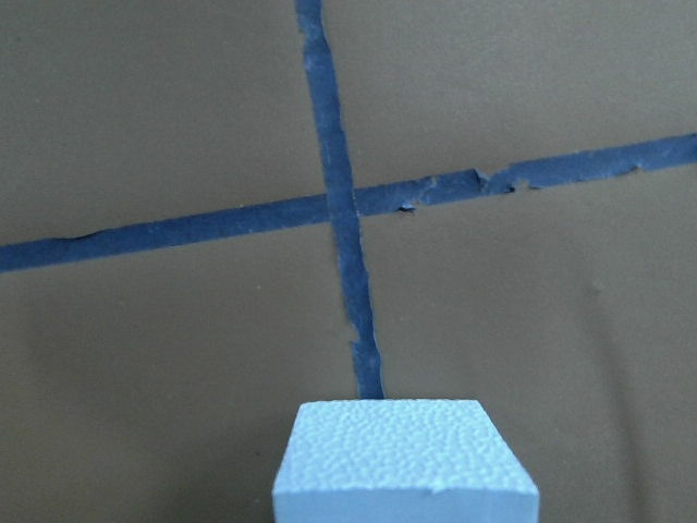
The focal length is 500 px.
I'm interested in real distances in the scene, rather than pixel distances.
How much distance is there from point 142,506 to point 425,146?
0.162 meters

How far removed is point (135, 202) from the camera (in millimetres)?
180

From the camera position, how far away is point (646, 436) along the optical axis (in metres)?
0.168

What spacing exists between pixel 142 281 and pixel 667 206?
7.17 inches

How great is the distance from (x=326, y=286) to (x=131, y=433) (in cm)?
8.8

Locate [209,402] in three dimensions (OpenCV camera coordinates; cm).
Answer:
(-4.9, 5.0, 17.8)

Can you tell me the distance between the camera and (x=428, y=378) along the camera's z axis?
17.3cm

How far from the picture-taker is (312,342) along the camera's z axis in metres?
0.175

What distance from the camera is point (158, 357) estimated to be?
17.9 centimetres

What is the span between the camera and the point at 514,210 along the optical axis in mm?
171

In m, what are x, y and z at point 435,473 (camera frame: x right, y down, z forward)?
(0.020, 0.050, 0.118)

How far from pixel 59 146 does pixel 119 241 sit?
4.1cm

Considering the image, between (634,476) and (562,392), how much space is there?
0.120ft

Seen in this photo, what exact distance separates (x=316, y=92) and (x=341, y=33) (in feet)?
0.072

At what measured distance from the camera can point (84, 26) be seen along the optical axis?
181mm

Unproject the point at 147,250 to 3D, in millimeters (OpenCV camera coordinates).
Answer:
(-72, -3, 179)

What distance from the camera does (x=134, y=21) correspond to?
0.180 meters

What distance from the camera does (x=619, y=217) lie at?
169 millimetres
